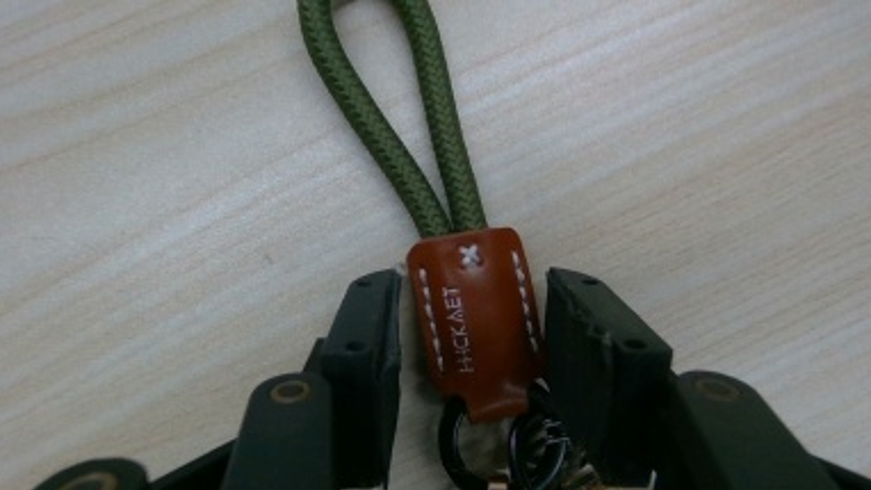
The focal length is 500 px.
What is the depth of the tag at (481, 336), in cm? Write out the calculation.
Real size: about 3.7 cm
Endpoints: (461, 234), (498, 417)
Apparent size = sqrt((498 - 461)^2 + (417 - 234)^2) = 187 px
Depth = focal length * real size / apparent size = 500 * 3.7 / 187 = 9.9 cm
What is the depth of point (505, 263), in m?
0.10
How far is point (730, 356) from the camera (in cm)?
11.1
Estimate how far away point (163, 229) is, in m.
0.11
